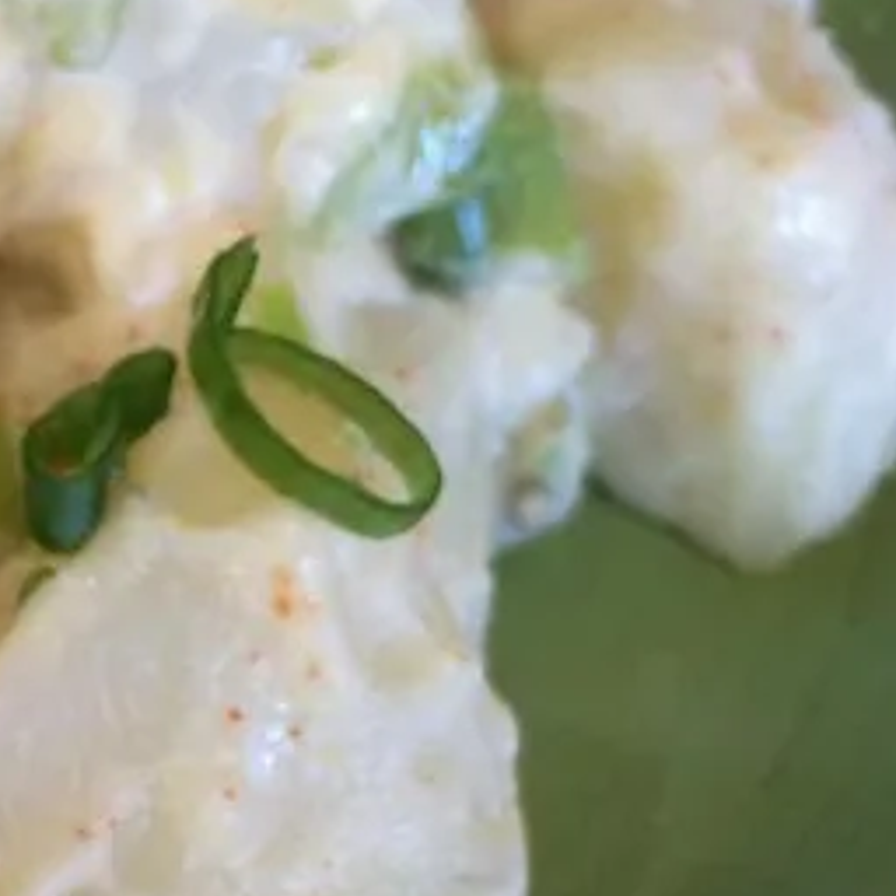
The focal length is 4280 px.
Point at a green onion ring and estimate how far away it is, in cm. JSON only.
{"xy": [316, 379], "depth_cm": 18.1}
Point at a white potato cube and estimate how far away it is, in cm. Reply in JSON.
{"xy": [736, 239], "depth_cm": 19.8}
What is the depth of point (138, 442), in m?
0.182
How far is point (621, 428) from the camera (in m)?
0.203
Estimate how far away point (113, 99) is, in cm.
19.0
